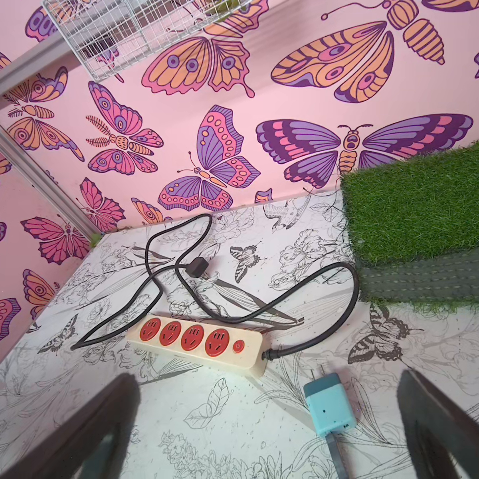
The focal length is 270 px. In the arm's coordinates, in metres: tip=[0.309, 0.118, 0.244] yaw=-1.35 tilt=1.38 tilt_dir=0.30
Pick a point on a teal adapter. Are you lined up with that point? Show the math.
Teal adapter: at (329, 408)
Spot straight below the gripper: below the picture
Gap right in the picture ≈ -0.017 m
Gap up in the picture ≈ 0.068 m
Picture right, in the arm's axes = (cos(yaw), sin(yaw)) = (cos(-1.35), sin(-1.35)) = (0.219, -0.976)
Picture up, in the arm's axes = (-sin(yaw), cos(yaw)) = (0.976, 0.219)
Move = gap right · picture right + gap up · picture up = -0.017 · (0.219, -0.976) + 0.068 · (0.976, 0.219) = (0.063, 0.031) m
Target = tip + move = (0.309, 0.118) + (0.063, 0.031) = (0.372, 0.149) m
Length of the move = √(0.063² + 0.031²) = 0.070 m
Lined up (within 0.02 m)? 0.070 ≥ 0.02, so no
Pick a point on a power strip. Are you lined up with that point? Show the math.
Power strip: at (199, 342)
Spot straight below the gripper: below the picture
Gap right in the picture ≈ -0.182 m
Gap up in the picture ≈ 0.164 m
Picture right, in the arm's axes = (cos(yaw), sin(yaw)) = (cos(-1.35), sin(-1.35)) = (0.219, -0.976)
Picture up, in the arm's axes = (-sin(yaw), cos(yaw)) = (0.976, 0.219)
Move = gap right · picture right + gap up · picture up = -0.182 · (0.219, -0.976) + 0.164 · (0.976, 0.219) = (0.120, 0.214) m
Target = tip + move = (0.309, 0.118) + (0.120, 0.214) = (0.429, 0.332) m
Length of the move = √(0.120² + 0.214²) = 0.245 m
Lined up (within 0.02 m)? 0.245 ≥ 0.02, so no
